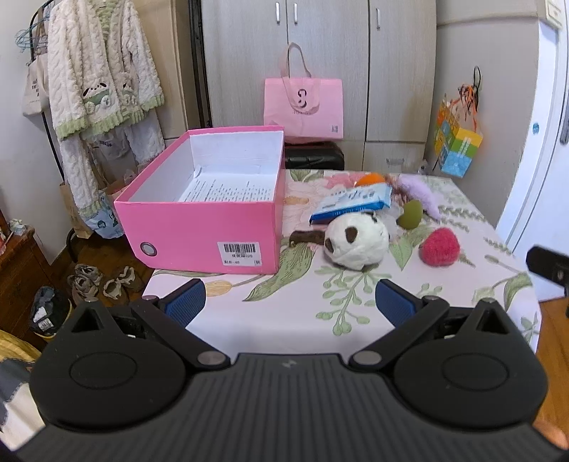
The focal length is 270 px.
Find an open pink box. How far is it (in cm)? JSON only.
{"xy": [210, 227], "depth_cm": 28.8}
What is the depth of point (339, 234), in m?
0.31
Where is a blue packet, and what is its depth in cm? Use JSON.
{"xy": [351, 204], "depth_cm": 38.0}
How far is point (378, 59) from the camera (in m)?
0.95
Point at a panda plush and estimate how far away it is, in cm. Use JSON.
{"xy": [355, 242], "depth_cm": 29.8}
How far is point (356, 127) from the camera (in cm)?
114.4
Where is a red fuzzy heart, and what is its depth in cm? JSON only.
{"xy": [439, 246], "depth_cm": 32.1}
